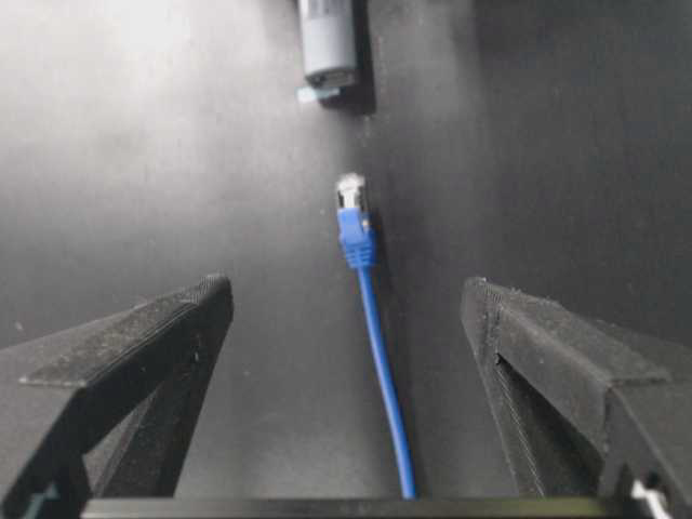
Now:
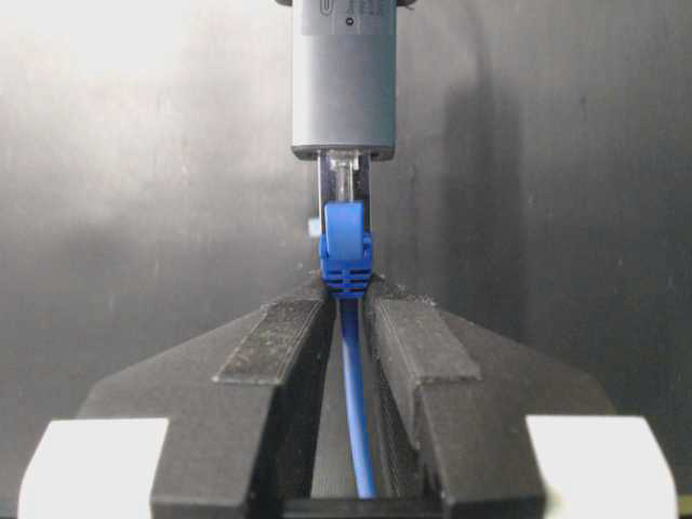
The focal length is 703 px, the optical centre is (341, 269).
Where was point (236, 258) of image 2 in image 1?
[241, 131]
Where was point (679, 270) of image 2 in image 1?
[605, 89]
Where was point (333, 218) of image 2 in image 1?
moved
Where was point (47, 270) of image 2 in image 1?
[93, 162]
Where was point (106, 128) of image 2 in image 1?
[129, 46]
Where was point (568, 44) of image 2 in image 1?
out of view
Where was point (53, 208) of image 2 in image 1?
[94, 113]
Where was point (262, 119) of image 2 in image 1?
[251, 21]
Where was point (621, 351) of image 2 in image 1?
[563, 160]
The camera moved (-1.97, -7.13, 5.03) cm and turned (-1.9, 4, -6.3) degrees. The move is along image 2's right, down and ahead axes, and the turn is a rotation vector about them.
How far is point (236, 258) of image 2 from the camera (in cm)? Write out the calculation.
Match in image 1: (241, 131)
Lens distortion: small
With the camera's turn undone = (241, 131) rotated by (1.9, -4, 6.3) degrees = (207, 92)
Parallax in y = 92 - 258 = -166 px
Pixels from centre = 92 - 269 = -177 px
Depth = (focal length * move down - pixels from centre * move ahead) / parallax = (703 * (-7.13) - (-177) * 5.03) / (-166) = (-5012.39 - (-890.31)) / (-166) = -4122.08 / (-166) = 24.8 cm
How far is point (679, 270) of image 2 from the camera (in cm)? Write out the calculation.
Match in image 1: (605, 89)
Lens distortion: small
With the camera's turn undone = (605, 89) rotated by (1.9, -4, 6.3) degrees = (571, 96)
Parallax in y = 96 - 270 = -174 px
Pixels from centre = 96 - 269 = -173 px
Depth = (focal length * move down - pixels from centre * move ahead) / parallax = (703 * (-7.13) - (-173) * 5.03) / (-174) = (-5012.39 - (-870.19)) / (-174) = -4142.2 / (-174) = 23.8 cm
